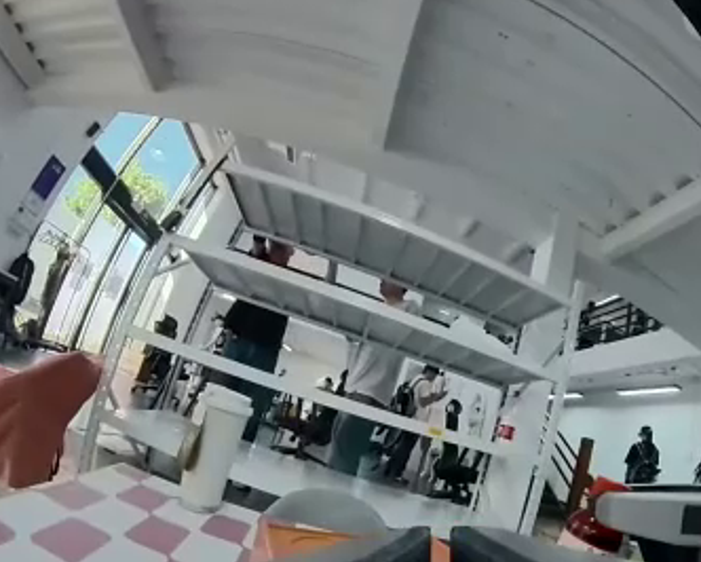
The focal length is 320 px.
Query: Point (509, 123) — depth? Answer in a sentence.
Result: It's 6.1 ft away.
Query: nearer the camera? point (402, 501) or point (395, 94)
Answer in a sentence.
Result: Pretty sure it's point (402, 501).
Query: Farther one, point (507, 360) or point (402, 330)? Answer in a sentence.
Result: Point (402, 330) is more distant.
Query: Quick one: depth of point (613, 404)? Answer in a sentence.
Result: Its depth is about 13.1 ft.
Query: dist point (402, 330) to point (402, 501)? Tell me briefly.
Result: Roughly 2.8 ft.
Query: Could you tell me how far apart point (509, 123) and point (613, 404) really are? Tell me briefly.
Result: Around 16.9 ft, point to point.
Query: For this image, is point (427, 514) less than 9.5 ft away from the camera?
Result: yes
